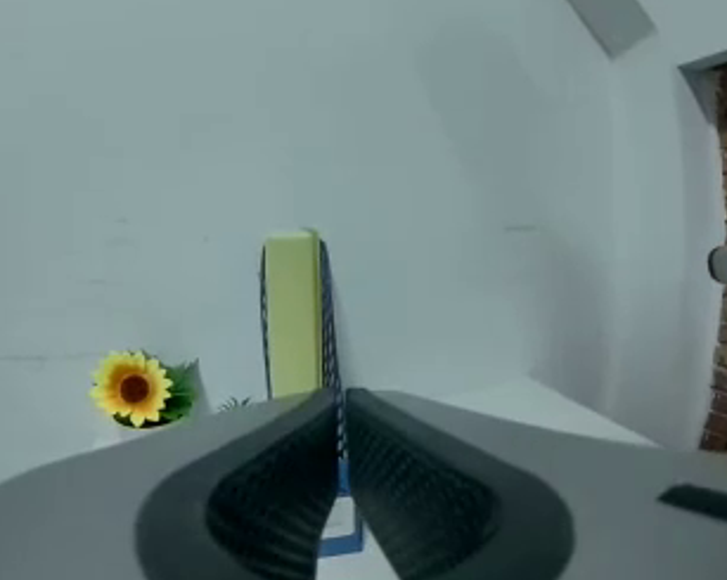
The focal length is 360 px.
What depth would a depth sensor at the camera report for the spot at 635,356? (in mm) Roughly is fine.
The spot at 635,356 sits about 807 mm away.

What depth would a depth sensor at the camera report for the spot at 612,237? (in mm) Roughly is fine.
The spot at 612,237 sits about 747 mm away.

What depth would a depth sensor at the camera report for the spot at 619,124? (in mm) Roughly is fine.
The spot at 619,124 sits about 708 mm away.

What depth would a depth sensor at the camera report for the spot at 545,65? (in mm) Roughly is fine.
The spot at 545,65 sits about 612 mm away.

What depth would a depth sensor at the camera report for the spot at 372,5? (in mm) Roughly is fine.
The spot at 372,5 sits about 479 mm away.

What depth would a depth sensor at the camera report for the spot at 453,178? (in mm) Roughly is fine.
The spot at 453,178 sits about 582 mm away.

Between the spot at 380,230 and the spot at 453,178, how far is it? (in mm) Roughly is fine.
Close to 162 mm.

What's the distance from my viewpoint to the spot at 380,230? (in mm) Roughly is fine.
It's roughly 554 mm from the lens.

